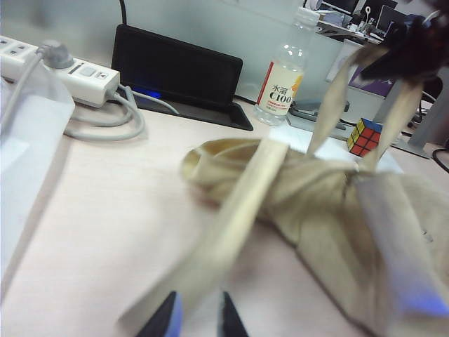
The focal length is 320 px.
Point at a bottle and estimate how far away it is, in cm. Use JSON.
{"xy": [283, 80], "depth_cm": 57.2}
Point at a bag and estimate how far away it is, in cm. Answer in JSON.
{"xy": [354, 221], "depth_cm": 30.5}
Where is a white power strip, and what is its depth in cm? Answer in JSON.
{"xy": [88, 80], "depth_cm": 41.9}
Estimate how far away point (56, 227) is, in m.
0.269
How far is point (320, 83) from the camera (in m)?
0.705
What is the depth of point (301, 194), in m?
0.322
